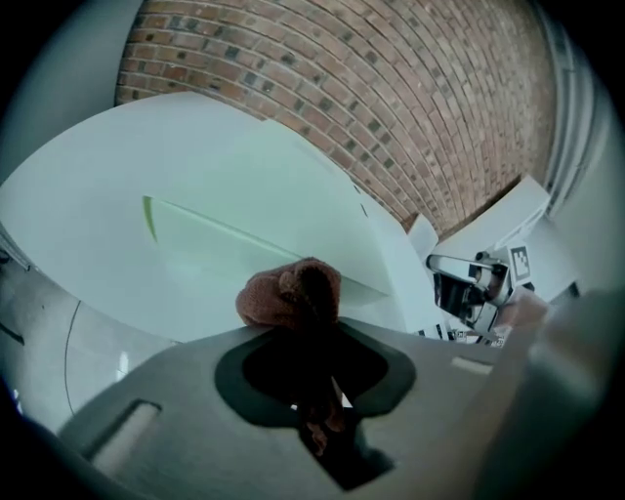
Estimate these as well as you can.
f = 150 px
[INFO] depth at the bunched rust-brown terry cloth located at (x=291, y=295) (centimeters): 8.4
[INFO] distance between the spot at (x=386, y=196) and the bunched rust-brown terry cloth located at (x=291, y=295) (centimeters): 82.0
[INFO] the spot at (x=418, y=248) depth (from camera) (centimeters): 93.7
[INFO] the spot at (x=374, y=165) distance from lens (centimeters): 58.2
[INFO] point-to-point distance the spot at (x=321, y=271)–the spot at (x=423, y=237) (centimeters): 114.0
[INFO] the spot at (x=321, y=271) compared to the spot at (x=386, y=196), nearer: spot at (x=321, y=271)
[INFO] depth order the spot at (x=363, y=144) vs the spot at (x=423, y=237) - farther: spot at (x=423, y=237)
